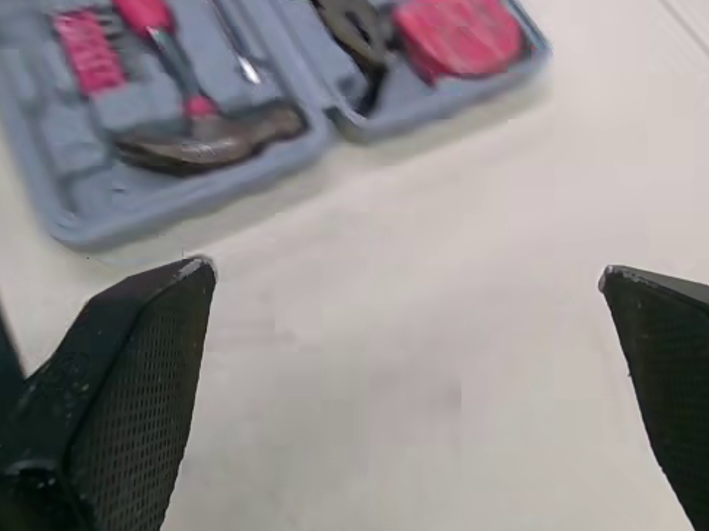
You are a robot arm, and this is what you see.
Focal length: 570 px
[request] the surface at 513,80 vs the surface at 310,438, which is further away
[reply] That would be the surface at 513,80.
[request] How far from the camera would you say the surface at 466,72 is? Round it.
[reply] It's about 0.26 m away.
[request] Guess how far the surface at 238,221 is from the lens. Round it.
[reply] Approximately 0.24 m.
[request] Which has the larger distance to the camera, the surface at 105,434 or the surface at 275,191?
[reply] The surface at 275,191 is the farther one.
[request] How far is the surface at 76,186 from where the picture was taken? Round it.
[reply] Approximately 0.23 m.
[request] If I drew a straight line from the surface at 466,72 to the surface at 105,434, how long would it be? Round it.
[reply] Roughly 0.24 m.
